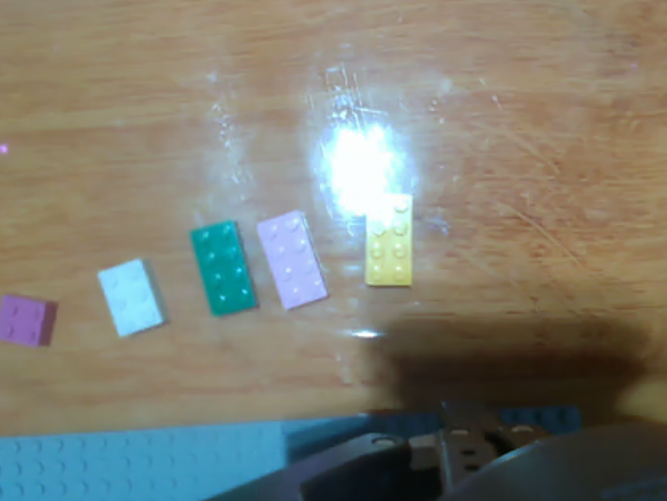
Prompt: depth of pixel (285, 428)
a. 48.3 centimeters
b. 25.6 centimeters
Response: b. 25.6 centimeters

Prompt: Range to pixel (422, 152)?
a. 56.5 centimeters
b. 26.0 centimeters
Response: b. 26.0 centimeters

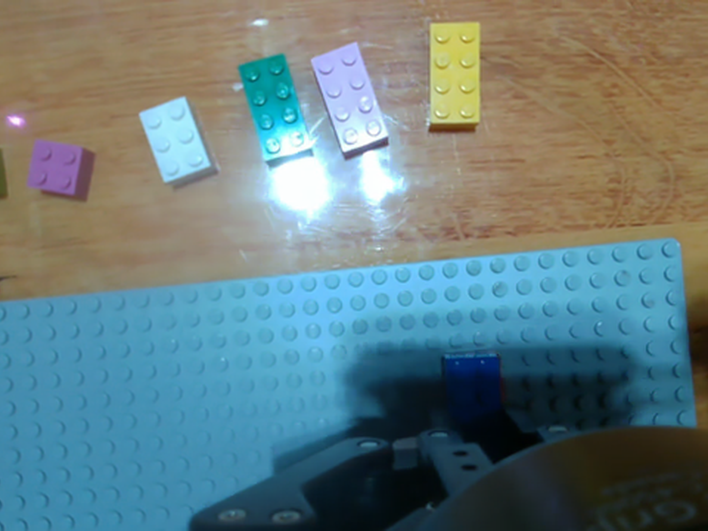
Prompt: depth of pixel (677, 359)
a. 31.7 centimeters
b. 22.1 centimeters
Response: b. 22.1 centimeters

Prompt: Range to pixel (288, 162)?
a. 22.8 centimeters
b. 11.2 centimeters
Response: a. 22.8 centimeters

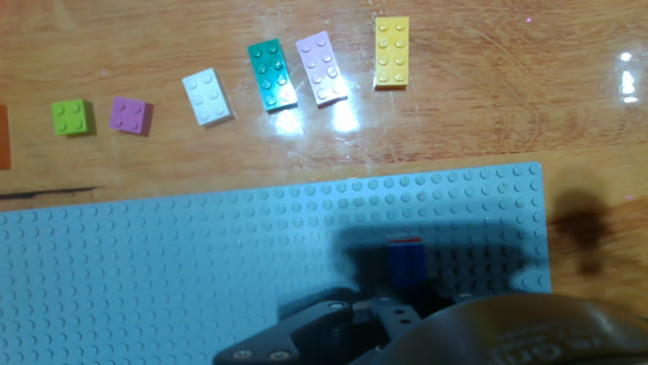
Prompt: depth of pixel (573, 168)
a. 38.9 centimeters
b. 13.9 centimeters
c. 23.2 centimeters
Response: c. 23.2 centimeters

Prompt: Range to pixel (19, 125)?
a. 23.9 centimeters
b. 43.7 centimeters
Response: a. 23.9 centimeters

